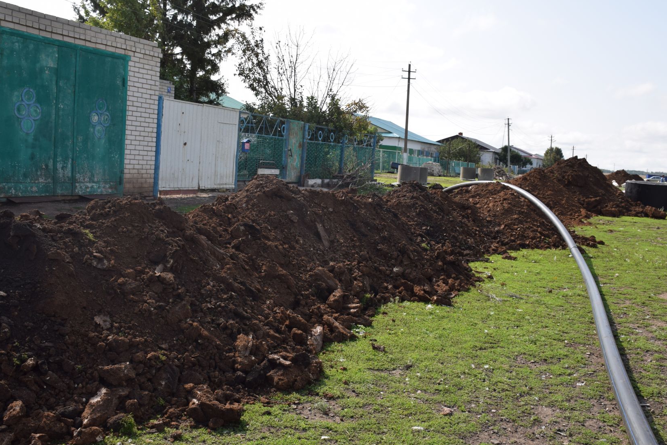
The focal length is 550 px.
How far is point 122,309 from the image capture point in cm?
411

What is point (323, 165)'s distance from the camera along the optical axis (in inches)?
811

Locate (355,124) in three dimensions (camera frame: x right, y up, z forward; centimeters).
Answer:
(95, 421, 2334)

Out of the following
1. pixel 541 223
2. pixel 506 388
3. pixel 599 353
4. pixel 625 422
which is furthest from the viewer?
pixel 541 223

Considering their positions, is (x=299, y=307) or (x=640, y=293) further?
(x=640, y=293)

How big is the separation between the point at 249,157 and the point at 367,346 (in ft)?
41.2

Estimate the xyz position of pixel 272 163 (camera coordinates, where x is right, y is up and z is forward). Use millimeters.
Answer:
(-1961, 1924, 17722)

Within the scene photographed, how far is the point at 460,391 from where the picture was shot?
406 centimetres

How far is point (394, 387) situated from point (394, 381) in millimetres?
110

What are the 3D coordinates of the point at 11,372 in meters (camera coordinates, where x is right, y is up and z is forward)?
(-1.96, -0.91, 3.34)

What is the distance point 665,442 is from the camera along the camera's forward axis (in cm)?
349

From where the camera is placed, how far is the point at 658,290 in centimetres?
748

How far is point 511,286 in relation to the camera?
7.43 m

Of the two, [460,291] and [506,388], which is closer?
[506,388]

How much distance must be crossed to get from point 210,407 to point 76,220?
95.1 inches

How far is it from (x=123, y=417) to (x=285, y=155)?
15354mm

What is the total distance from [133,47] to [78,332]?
9729 mm

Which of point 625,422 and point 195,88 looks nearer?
point 625,422

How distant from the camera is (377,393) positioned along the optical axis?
3977mm

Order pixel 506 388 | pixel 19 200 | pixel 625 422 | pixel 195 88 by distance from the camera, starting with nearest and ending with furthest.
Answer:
1. pixel 625 422
2. pixel 506 388
3. pixel 19 200
4. pixel 195 88

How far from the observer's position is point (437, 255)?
815 centimetres

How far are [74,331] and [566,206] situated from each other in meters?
14.9

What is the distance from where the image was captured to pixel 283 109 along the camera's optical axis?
2182 cm
